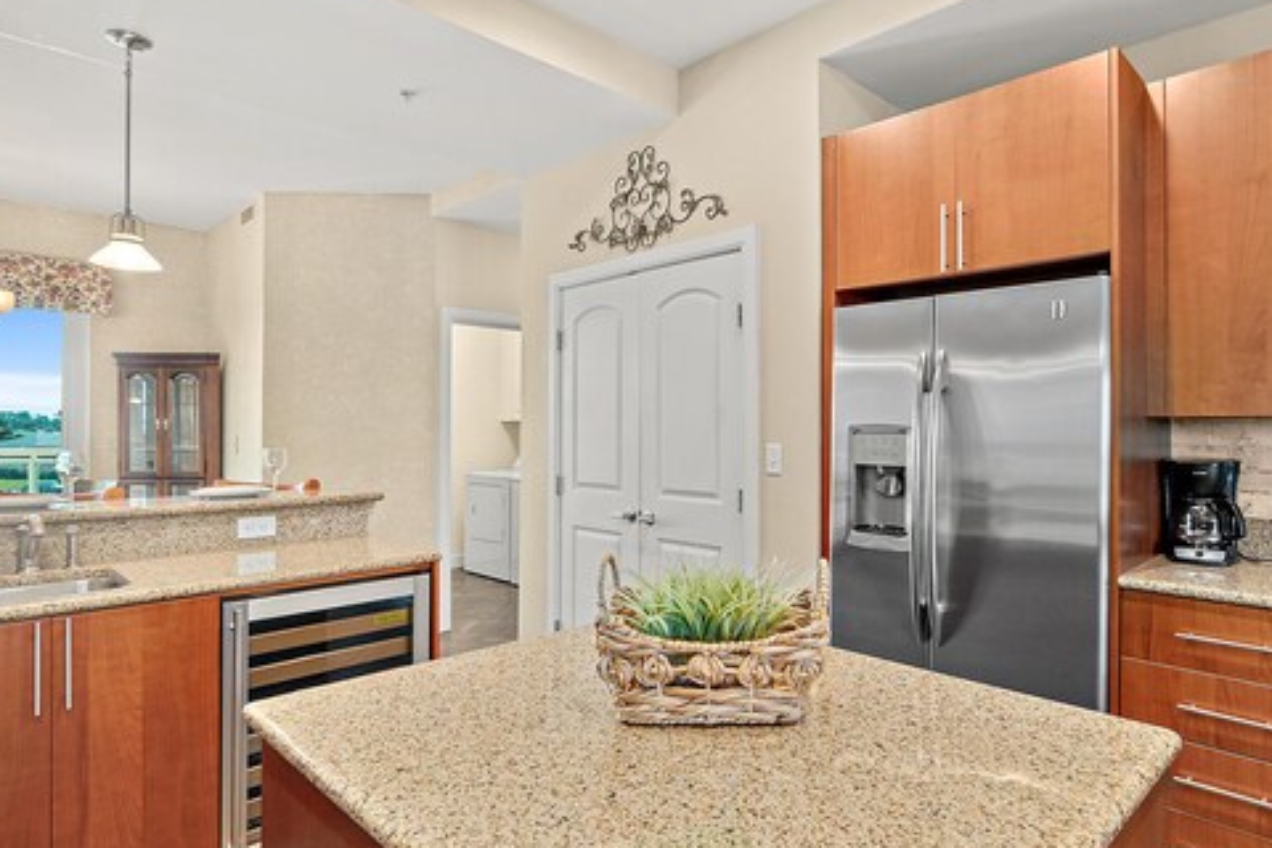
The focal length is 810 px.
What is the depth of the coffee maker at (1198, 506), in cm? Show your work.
Opposite edges: (1203, 458), (1204, 565)
Physical span ~ 32.2 cm
Span in the image = sqrt((1204 - 1203)**2 + (565 - 458)**2) = 107 px
Distance from the camera = focal length * physical span / span in the image = 810 * 32.2 / 107 = 243.8 cm
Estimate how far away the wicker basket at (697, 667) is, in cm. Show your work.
Opposite edges: (594, 639), (829, 639)
Physical span ~ 30.3 cm
Span in the image = 829 - 594 = 235 px
Distance from the camera = focal length * physical span / span in the image = 810 * 30.3 / 235 = 104.4 cm
